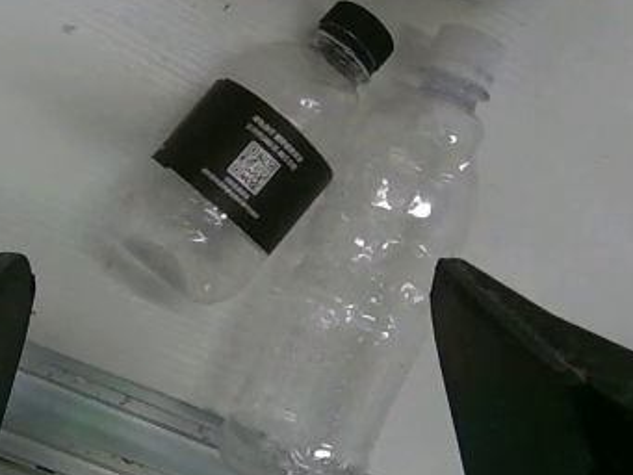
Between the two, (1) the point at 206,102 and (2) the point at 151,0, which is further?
(2) the point at 151,0

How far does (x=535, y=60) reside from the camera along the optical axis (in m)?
0.353

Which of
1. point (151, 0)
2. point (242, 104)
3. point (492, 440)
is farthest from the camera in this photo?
point (151, 0)

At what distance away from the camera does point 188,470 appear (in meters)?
0.350

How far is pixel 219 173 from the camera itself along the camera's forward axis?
26.7cm

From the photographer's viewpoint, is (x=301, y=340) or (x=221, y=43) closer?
(x=221, y=43)

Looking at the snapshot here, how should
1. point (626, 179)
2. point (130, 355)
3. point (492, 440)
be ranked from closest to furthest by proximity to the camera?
point (492, 440) < point (130, 355) < point (626, 179)

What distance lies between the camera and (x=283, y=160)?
272mm

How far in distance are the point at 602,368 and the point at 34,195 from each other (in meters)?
0.269

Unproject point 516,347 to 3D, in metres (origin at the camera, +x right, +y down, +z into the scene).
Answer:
(0.027, 0.015, 0.103)

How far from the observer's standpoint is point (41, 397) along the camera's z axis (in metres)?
0.327

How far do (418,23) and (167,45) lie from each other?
11.5 cm

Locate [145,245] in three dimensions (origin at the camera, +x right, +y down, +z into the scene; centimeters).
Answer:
(-6.6, 0.3, 27.9)

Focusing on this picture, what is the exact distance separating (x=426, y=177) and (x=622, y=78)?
4.39 inches

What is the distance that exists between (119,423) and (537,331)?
10.76 inches

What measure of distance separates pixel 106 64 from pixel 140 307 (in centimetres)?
11.0

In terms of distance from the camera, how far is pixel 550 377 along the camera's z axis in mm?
92

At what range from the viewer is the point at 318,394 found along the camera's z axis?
35.5cm

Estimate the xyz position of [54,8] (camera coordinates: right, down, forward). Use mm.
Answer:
(-111, -97, 295)

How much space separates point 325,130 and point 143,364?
5.32 inches

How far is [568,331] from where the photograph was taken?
0.348ft

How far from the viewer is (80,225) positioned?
315 millimetres

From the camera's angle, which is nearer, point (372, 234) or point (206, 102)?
point (206, 102)
